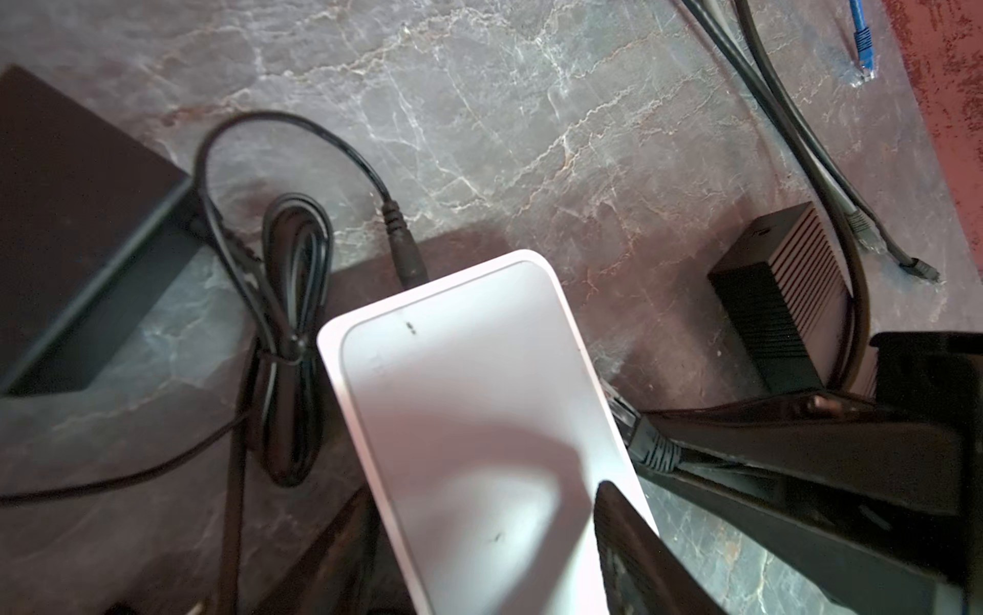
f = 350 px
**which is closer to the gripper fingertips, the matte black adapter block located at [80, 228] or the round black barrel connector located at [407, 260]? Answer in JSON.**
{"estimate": "round black barrel connector"}

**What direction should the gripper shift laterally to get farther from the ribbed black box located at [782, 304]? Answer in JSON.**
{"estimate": "left"}

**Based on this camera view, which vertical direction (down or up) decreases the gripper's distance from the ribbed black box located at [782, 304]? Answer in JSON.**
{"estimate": "up"}

